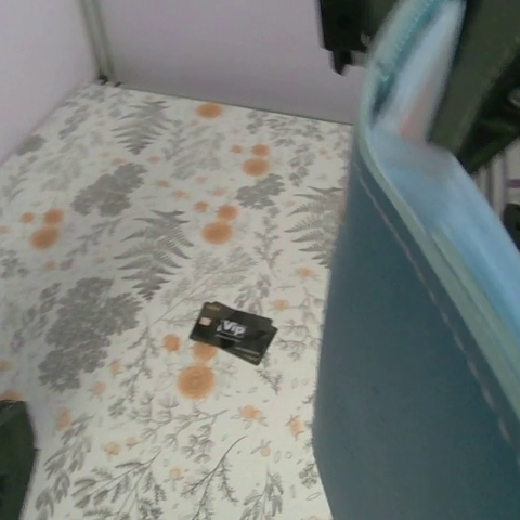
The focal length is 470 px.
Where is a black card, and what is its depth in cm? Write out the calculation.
Position in the image: (229, 329)
Endpoints: (199, 317), (269, 344)
Apparent size = sqrt((269 - 199)^2 + (344 - 317)^2) = 75 px
Real size ≈ 8.8 cm
Depth = focal length * real size / apparent size = 470 * 8.8 / 75 = 55.1 cm
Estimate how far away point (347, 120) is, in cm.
85.4
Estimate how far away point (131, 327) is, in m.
0.551
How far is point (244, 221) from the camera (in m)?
0.652
